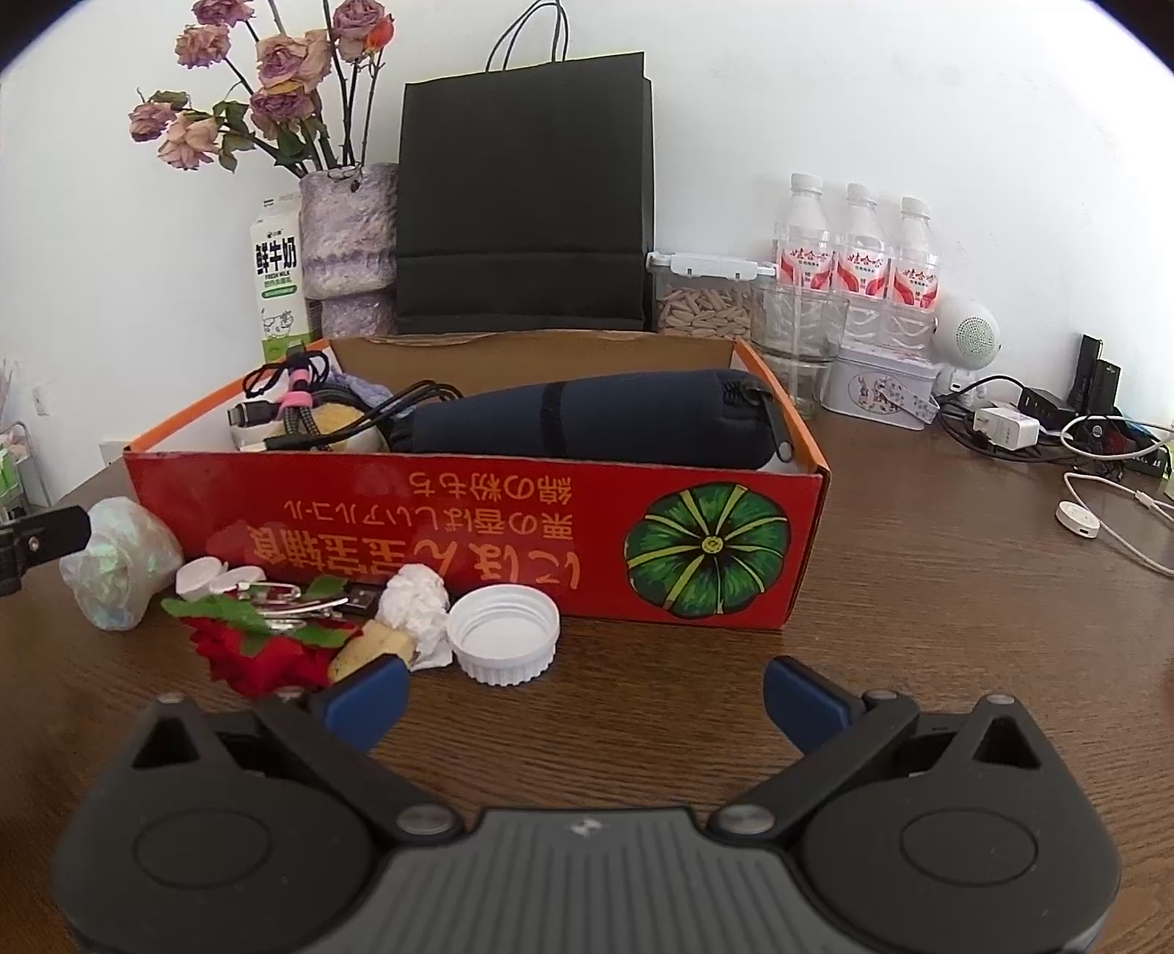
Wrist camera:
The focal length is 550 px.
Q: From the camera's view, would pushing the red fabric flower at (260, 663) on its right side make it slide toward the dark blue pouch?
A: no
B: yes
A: A
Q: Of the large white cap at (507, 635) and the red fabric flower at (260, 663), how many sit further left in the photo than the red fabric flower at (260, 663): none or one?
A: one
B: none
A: B
